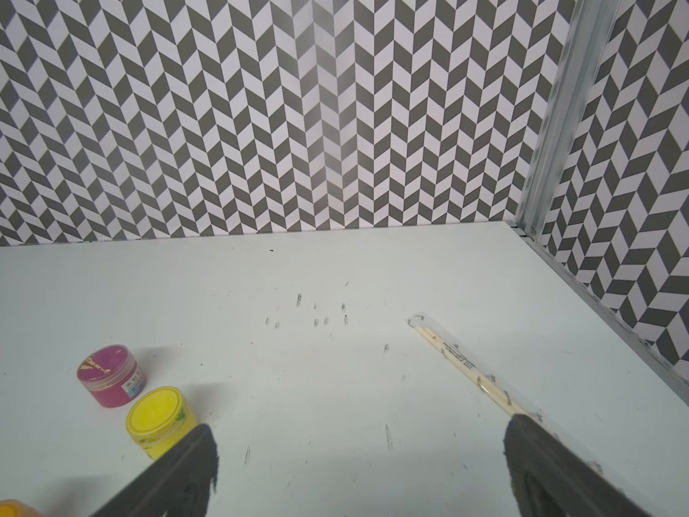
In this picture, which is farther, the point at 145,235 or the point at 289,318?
the point at 145,235

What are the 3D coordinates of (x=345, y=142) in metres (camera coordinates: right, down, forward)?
(0.003, -0.158, 0.429)

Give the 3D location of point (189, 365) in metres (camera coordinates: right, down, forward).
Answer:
(-0.143, 0.093, 0.262)

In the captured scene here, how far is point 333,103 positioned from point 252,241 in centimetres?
22.7

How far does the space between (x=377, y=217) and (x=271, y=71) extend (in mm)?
246

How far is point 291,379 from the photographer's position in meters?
0.247

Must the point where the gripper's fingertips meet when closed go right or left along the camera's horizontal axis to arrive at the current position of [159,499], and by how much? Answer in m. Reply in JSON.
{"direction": "left", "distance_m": 0.044}

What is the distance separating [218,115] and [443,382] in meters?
0.413

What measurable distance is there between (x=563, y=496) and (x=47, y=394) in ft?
1.159

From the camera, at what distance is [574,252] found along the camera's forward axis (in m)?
0.412

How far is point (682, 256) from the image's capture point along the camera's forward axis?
0.280 meters

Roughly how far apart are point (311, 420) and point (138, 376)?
154mm

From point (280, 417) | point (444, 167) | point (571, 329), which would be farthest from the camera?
point (444, 167)

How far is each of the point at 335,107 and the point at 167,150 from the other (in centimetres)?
24.8

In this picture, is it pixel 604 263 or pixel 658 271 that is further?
pixel 604 263

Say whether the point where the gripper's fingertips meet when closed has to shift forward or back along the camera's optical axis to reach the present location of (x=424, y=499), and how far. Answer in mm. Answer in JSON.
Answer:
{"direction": "forward", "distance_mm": 82}

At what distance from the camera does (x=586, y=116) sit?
0.384 m

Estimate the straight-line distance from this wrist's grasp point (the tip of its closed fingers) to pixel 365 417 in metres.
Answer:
0.141

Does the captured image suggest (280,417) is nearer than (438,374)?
Yes

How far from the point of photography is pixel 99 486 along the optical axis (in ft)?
0.596

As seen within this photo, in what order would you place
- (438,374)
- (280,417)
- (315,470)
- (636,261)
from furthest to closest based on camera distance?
1. (636,261)
2. (438,374)
3. (280,417)
4. (315,470)

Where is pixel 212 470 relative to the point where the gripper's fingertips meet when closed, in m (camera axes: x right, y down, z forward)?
(-0.043, 0.009, -0.004)

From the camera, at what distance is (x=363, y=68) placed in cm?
38.6

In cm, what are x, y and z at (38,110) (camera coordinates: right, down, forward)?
(-40.8, -18.3, 39.2)

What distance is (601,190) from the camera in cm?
36.8

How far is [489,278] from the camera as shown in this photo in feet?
1.205

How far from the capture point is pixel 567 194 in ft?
1.384
